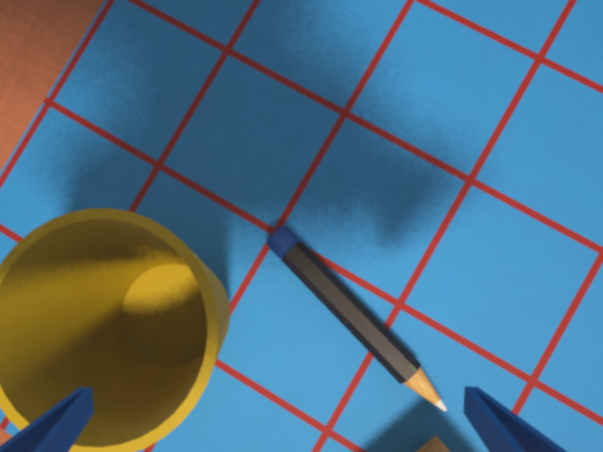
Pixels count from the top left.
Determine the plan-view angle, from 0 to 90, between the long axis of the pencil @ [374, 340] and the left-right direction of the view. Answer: 46 degrees.
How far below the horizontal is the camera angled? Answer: 84 degrees.
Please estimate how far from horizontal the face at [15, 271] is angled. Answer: 82 degrees.
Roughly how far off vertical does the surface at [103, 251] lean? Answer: 8 degrees.
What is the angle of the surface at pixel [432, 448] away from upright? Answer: 0 degrees.
